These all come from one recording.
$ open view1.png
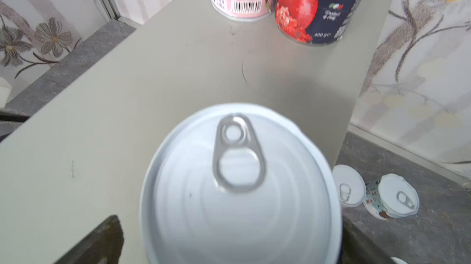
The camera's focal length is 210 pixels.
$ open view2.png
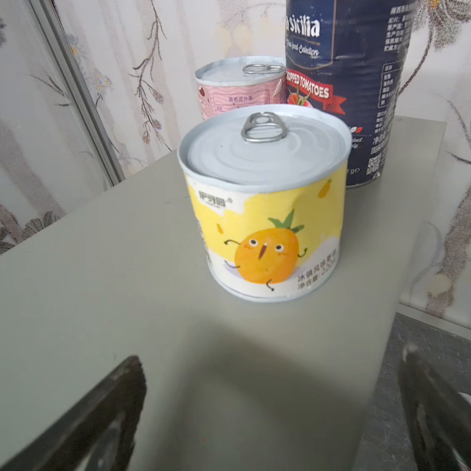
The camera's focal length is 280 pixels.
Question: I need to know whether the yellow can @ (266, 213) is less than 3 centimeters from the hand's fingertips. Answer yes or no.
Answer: No.

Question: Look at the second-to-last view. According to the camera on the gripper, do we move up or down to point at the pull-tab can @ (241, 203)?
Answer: Up.

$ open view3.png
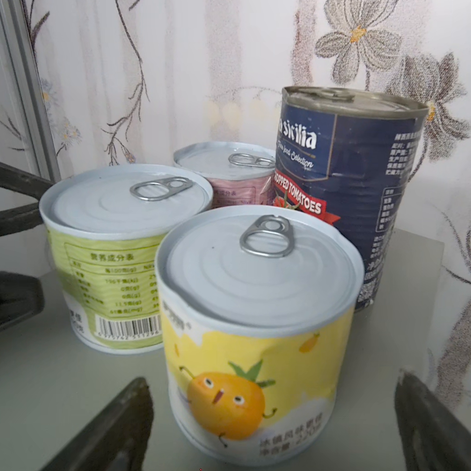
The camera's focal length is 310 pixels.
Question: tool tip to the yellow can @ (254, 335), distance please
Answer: About 2.4 centimeters.

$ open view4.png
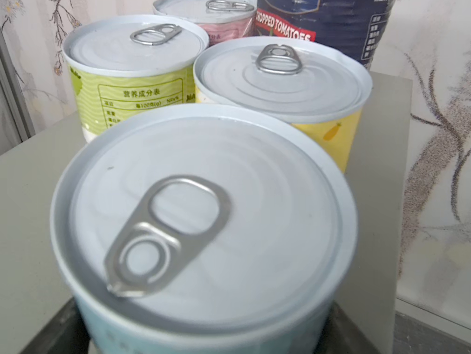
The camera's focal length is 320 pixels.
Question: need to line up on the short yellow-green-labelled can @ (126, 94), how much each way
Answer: Left by 3.1 centimeters / up by 3.9 centimeters.

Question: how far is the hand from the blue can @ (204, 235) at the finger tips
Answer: About 3.7 centimeters.

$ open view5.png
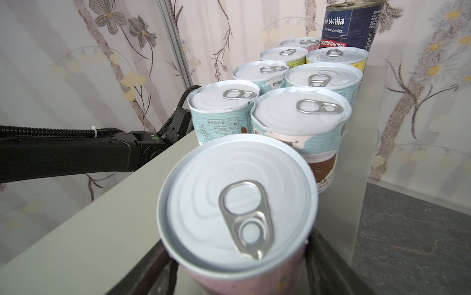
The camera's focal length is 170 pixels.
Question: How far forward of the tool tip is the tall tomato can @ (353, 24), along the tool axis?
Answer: About 21.0 centimeters.

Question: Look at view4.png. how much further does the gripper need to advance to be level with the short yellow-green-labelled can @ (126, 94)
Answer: About 7.4 centimeters.

